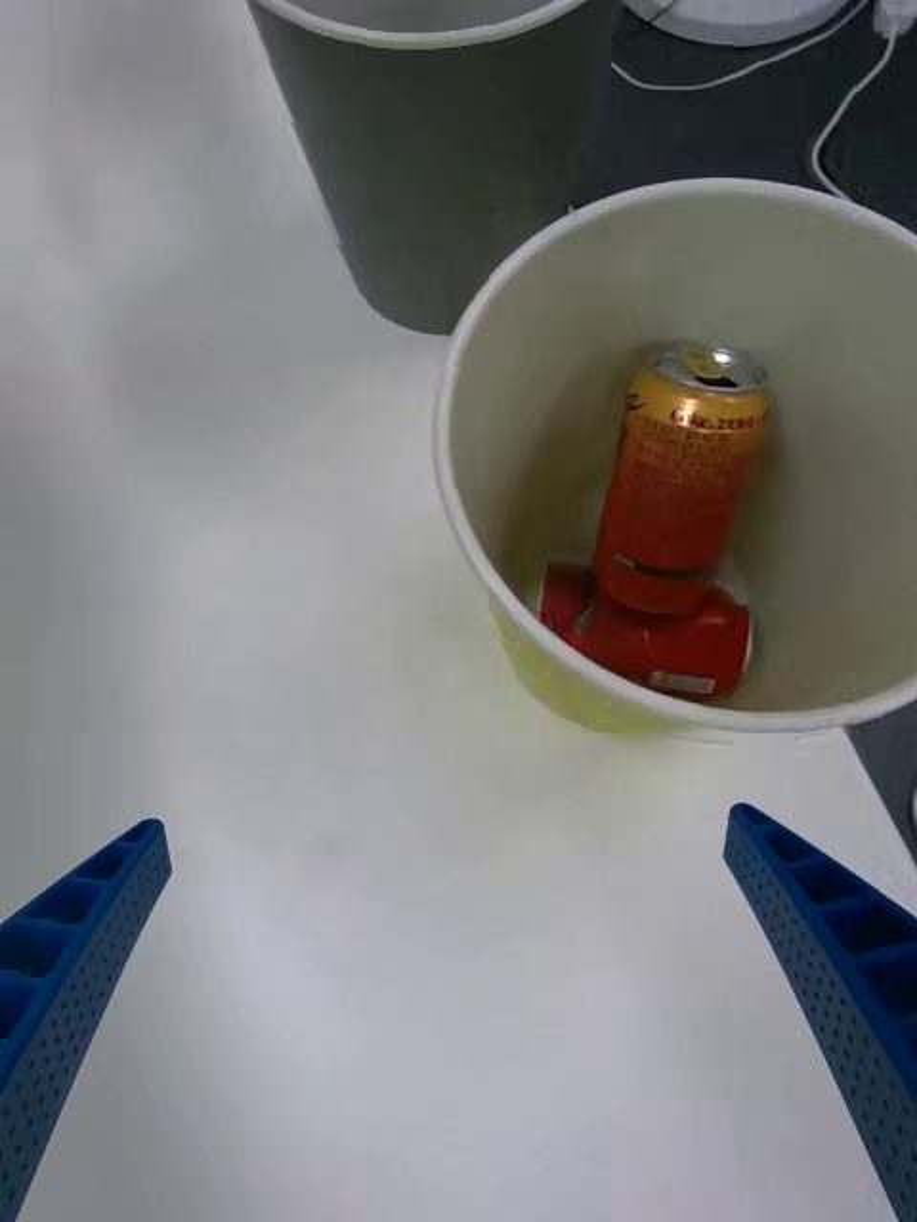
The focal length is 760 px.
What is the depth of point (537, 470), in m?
0.41
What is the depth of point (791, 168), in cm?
60.4
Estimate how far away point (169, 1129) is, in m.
0.41
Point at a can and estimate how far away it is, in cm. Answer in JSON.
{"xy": [688, 443], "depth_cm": 33.2}
